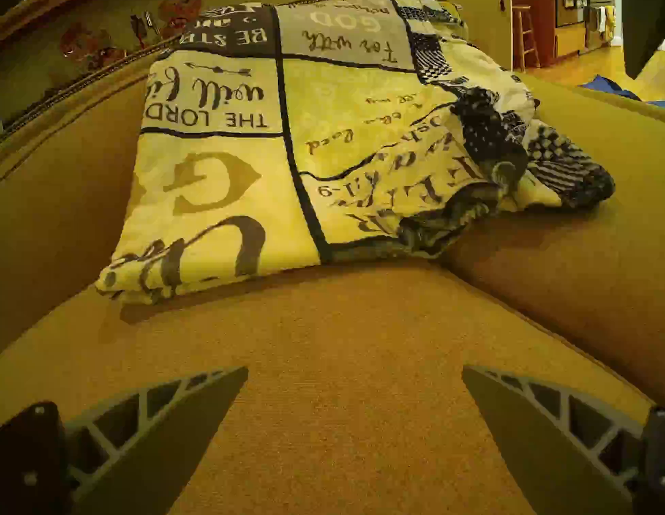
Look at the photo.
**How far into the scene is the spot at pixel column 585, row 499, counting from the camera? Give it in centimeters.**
4.9 centimeters

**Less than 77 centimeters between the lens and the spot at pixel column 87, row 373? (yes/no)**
yes

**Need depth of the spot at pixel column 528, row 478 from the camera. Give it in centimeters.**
6.6 centimeters

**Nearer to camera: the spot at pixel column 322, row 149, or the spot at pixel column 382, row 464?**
the spot at pixel column 382, row 464

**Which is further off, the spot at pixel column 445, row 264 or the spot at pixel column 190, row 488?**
the spot at pixel column 445, row 264

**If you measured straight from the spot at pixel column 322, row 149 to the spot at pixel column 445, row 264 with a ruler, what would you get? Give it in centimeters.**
27.5 centimeters

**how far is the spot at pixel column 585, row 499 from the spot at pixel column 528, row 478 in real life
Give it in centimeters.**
1.8 centimeters

